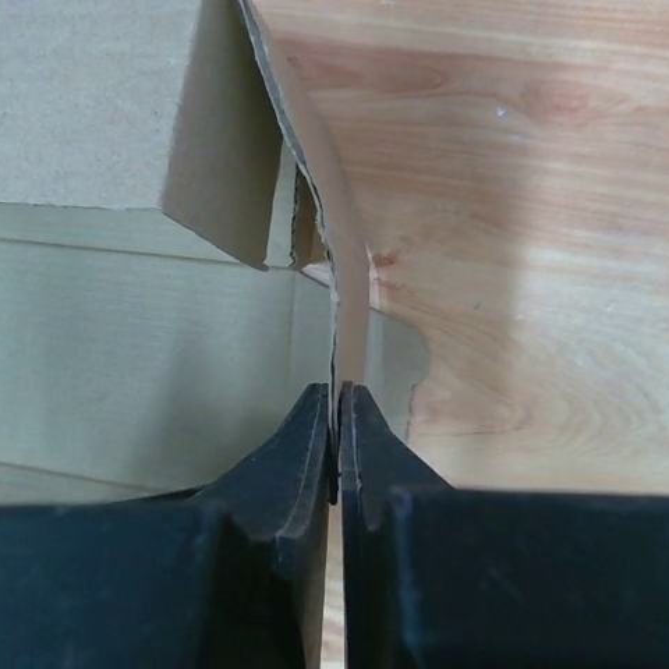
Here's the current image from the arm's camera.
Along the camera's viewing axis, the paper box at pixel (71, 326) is 23 cm out.
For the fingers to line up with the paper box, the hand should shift 10 cm left.
